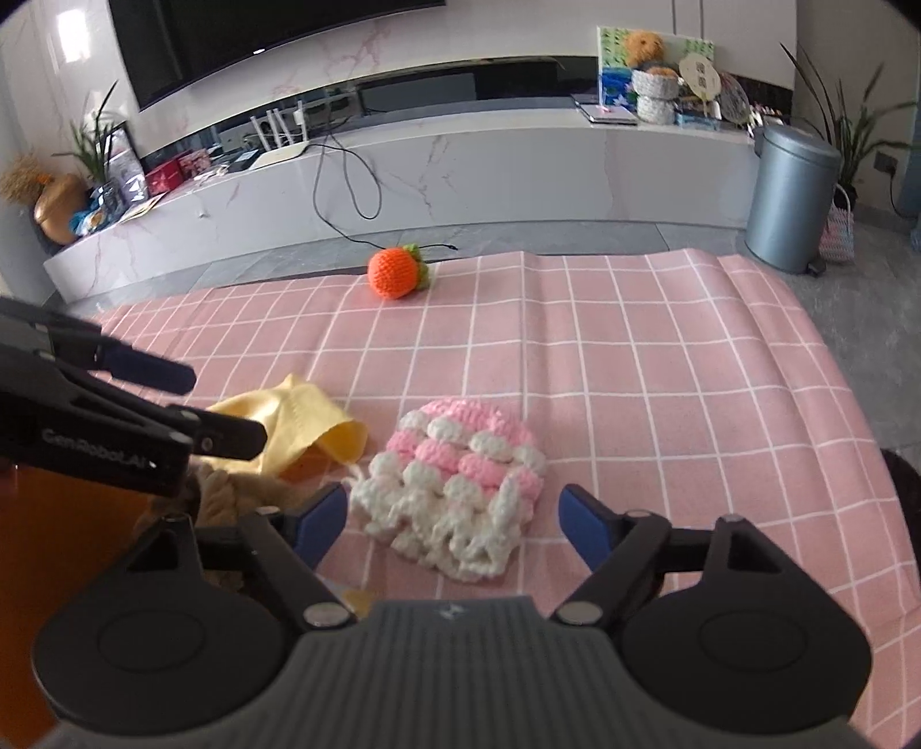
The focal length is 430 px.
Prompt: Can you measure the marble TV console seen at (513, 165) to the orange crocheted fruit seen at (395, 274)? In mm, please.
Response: 971 mm

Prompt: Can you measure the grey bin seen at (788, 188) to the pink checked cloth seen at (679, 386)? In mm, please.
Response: 1064 mm

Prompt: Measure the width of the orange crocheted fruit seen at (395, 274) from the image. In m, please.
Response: 0.044 m

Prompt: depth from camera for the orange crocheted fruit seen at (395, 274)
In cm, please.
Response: 32.7 cm

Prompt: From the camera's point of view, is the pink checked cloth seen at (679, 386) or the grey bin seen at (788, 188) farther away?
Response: The grey bin

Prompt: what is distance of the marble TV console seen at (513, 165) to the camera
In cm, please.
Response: 110.3 cm

